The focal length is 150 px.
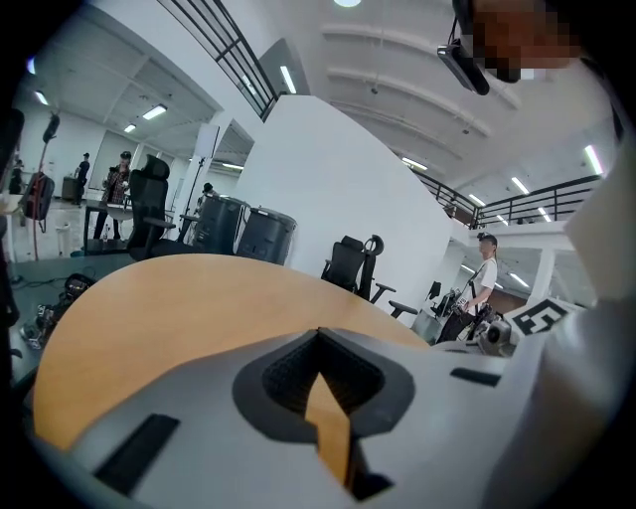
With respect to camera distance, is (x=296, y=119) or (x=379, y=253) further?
(x=296, y=119)

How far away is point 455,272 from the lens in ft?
15.516

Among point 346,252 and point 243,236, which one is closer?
point 243,236

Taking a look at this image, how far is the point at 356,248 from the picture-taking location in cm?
229.5

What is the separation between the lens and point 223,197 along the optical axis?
1.784 meters

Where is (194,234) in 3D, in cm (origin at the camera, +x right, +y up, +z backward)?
(-187.5, 31.8, -189.4)

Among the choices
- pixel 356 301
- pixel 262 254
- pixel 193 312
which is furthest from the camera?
pixel 262 254

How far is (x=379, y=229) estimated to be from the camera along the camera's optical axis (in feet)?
7.608

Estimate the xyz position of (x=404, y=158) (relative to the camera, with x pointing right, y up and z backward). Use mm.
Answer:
(4306, 4787, -6086)

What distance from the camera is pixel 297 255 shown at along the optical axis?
97.71 inches

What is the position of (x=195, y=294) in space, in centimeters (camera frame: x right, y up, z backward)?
(-29.3, -9.5, -29.5)

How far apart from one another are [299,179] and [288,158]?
0.489m

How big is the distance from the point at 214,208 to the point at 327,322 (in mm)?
2190

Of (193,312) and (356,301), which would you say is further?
(356,301)

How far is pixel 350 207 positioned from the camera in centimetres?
234.7

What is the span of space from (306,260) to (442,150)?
7.797 m

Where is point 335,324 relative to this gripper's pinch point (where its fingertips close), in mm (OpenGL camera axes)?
(45, -160, -324)

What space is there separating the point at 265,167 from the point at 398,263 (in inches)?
114.75

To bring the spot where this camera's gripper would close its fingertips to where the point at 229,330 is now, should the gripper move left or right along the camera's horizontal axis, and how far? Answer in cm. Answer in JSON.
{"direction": "left", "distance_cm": 18.4}

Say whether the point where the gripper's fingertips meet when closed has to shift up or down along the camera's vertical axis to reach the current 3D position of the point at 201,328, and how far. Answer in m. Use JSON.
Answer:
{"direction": "down", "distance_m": 0.084}

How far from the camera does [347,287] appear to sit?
222.1 centimetres

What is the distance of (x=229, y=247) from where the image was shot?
208.3cm

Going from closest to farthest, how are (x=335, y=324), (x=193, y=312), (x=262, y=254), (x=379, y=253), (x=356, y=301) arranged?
(x=193, y=312) < (x=335, y=324) < (x=356, y=301) < (x=379, y=253) < (x=262, y=254)

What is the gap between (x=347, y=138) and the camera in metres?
2.272

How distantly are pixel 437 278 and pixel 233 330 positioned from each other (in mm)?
6649

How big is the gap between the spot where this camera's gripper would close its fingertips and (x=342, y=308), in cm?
49.4

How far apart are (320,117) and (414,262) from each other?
3198mm
